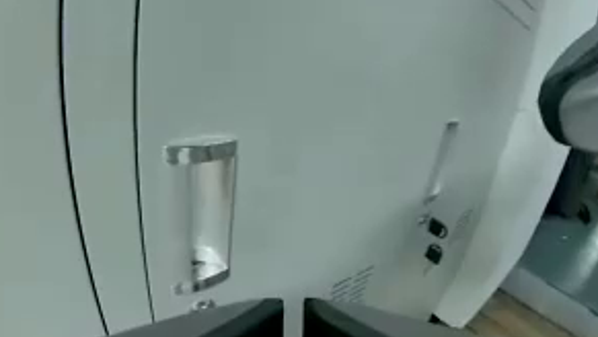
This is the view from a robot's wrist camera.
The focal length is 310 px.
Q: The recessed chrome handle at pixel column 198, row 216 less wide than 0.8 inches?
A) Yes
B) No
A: B) No
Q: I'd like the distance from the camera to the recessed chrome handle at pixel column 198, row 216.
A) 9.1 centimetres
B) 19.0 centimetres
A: B) 19.0 centimetres
